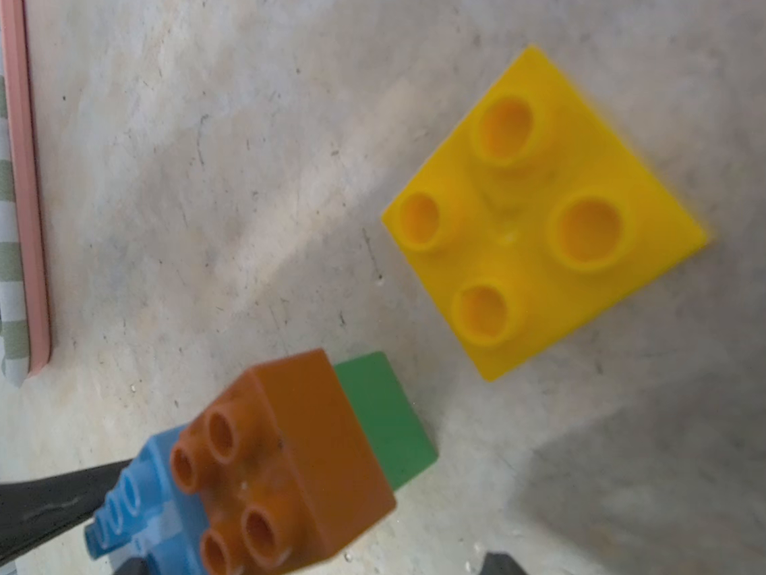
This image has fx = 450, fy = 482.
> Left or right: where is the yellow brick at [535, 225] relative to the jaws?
Right
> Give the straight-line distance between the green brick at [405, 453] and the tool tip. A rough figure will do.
~0.03 meters
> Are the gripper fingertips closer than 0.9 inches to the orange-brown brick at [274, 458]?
No
